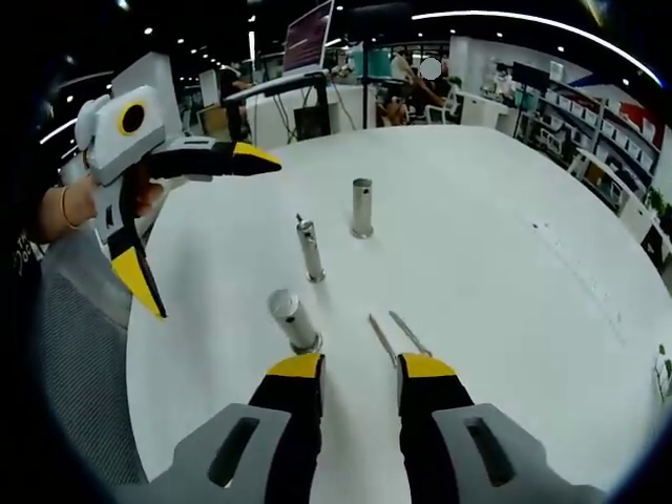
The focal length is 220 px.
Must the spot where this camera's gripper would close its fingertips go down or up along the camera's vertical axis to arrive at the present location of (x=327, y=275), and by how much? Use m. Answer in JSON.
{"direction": "up", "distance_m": 0.043}

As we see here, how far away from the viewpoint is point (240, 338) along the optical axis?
0.549 feet

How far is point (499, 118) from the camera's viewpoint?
2.493 metres

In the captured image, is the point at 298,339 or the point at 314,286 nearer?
the point at 298,339

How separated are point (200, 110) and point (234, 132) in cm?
168.3

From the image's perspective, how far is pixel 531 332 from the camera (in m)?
0.154

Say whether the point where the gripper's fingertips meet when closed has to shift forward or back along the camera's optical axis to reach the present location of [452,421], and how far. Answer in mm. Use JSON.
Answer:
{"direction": "back", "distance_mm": 76}

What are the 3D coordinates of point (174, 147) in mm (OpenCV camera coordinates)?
(-163, -100, 138)

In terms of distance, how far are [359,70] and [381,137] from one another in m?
1.452

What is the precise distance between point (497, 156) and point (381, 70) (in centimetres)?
138.6

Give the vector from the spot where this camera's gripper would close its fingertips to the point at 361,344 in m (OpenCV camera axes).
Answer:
(0.005, 0.008, 0.040)

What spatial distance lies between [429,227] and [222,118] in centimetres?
485.6

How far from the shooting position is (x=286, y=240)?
24.8cm

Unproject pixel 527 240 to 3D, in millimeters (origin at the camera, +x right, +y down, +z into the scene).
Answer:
(247, -21, 238)

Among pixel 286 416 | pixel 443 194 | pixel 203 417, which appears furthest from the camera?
pixel 443 194

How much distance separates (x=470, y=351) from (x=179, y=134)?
4291mm

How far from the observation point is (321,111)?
2.222 feet

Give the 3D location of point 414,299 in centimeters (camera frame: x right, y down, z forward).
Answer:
(5.7, 3.9, 19.1)

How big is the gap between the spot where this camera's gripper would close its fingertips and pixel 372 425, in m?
0.058

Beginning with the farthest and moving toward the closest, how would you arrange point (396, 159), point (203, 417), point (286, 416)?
point (396, 159) → point (203, 417) → point (286, 416)

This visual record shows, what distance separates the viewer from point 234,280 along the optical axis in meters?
0.210

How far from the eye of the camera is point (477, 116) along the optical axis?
238.8cm

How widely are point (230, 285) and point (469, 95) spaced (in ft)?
12.492

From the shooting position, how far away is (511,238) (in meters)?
0.241

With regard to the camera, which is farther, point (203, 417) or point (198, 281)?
point (198, 281)

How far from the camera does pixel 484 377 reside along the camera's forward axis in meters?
0.136

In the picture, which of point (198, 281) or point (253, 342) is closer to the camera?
point (253, 342)
